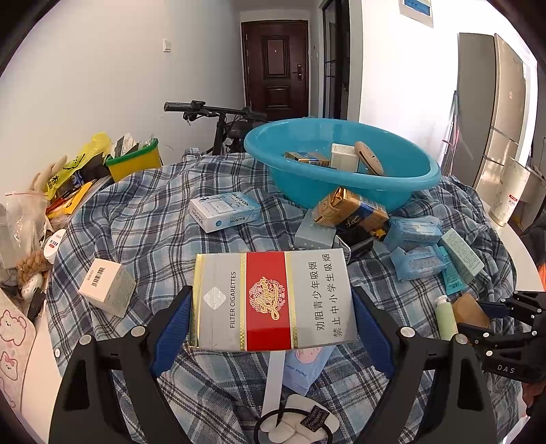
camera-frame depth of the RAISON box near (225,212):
26.7 cm
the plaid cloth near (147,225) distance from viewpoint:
29.9 cm
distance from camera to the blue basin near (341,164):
37.6 cm
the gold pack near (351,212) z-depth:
22.6 cm
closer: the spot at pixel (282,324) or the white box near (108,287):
The spot at pixel (282,324)
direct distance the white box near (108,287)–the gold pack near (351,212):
28.2 cm
